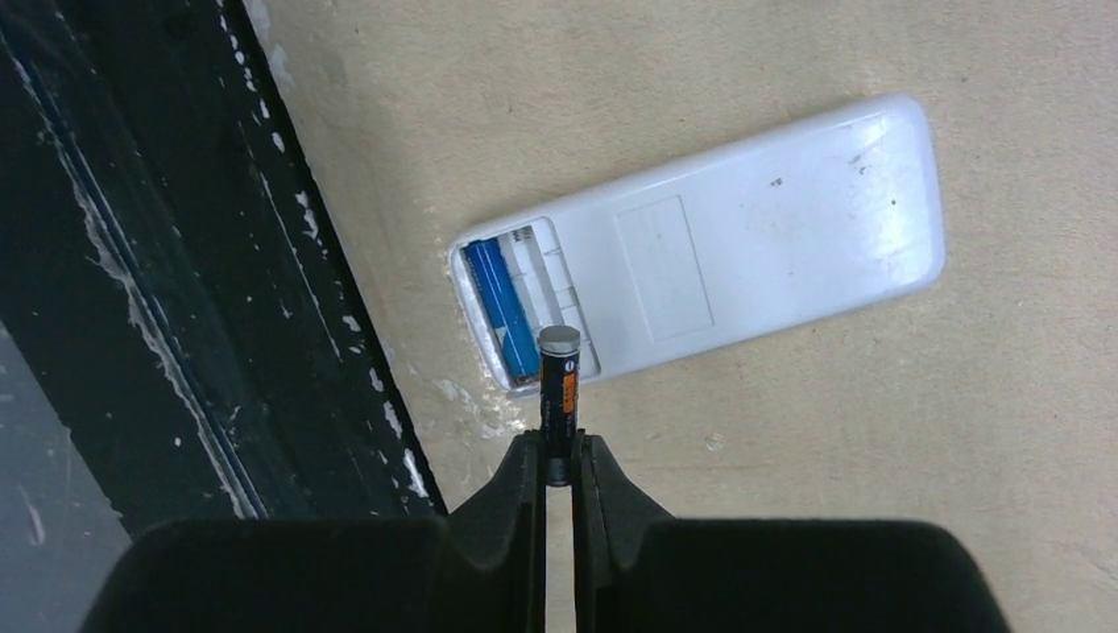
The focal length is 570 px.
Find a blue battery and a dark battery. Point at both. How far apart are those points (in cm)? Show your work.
Blue battery: at (483, 251), depth: about 16.2 cm
Dark battery: at (560, 336), depth: about 13.5 cm
Difference in the image plane: about 3.3 cm
Depth difference = 16.2 - 13.5 = 2.7 cm
Distance = sqrt(difference in the image plane^2 + depth difference^2) = sqrt(3.3^2 + 2.7^2) = 4.3 cm
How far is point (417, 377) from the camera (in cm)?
19.0
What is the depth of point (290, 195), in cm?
17.1
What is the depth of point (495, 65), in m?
0.159
